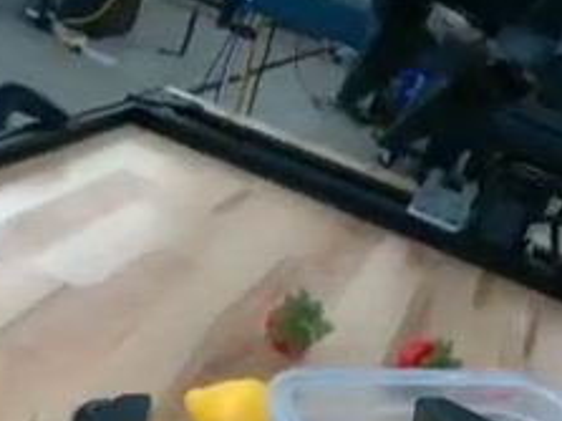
Q: Is it more than 710 centimeters from the camera to the surface at column 94, row 84?
A: no
Q: delta depth the surface at column 162, row 18 vs the surface at column 112, row 192 (cm)?
A: 362.5 centimeters
Q: Where along the depth axis is the surface at column 270, row 349, counting from the camera (cm)?
A: 46.0 centimeters
